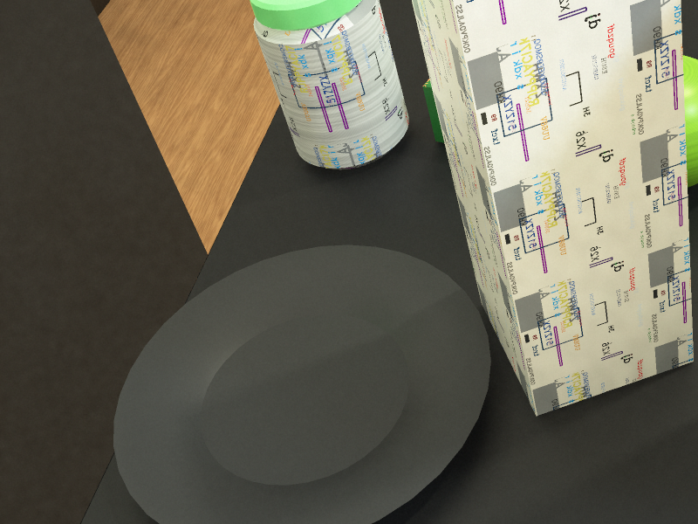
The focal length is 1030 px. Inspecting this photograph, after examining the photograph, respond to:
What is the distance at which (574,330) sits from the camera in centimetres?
39.6

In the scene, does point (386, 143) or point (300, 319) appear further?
point (386, 143)

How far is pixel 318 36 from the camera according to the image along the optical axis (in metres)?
0.517

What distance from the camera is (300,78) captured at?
1.755 ft

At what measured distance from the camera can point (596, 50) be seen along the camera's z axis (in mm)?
318

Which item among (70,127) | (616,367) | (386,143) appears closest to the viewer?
(616,367)

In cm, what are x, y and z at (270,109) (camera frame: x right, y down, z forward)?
(-14.3, -27.8, 187.7)

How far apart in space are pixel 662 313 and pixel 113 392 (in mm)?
690

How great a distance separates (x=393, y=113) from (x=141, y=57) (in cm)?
168.4

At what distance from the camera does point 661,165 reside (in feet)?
1.158

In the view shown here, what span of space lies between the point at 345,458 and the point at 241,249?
0.162 metres

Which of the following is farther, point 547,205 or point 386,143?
point 386,143

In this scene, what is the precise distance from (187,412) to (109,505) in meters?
0.052

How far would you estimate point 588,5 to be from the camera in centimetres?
30.7

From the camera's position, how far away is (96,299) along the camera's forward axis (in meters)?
0.961

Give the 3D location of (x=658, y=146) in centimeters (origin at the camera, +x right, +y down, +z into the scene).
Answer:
(10.5, -3.9, 34.7)

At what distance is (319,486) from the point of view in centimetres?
41.7

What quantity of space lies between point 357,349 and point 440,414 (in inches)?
2.49

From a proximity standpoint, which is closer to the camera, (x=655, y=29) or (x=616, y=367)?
(x=655, y=29)

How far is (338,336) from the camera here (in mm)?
480

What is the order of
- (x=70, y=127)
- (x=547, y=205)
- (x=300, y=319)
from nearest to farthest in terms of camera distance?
(x=547, y=205)
(x=300, y=319)
(x=70, y=127)

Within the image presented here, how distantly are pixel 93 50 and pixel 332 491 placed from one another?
66.3 centimetres

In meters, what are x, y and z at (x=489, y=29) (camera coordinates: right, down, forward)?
(0.042, -0.069, 0.305)
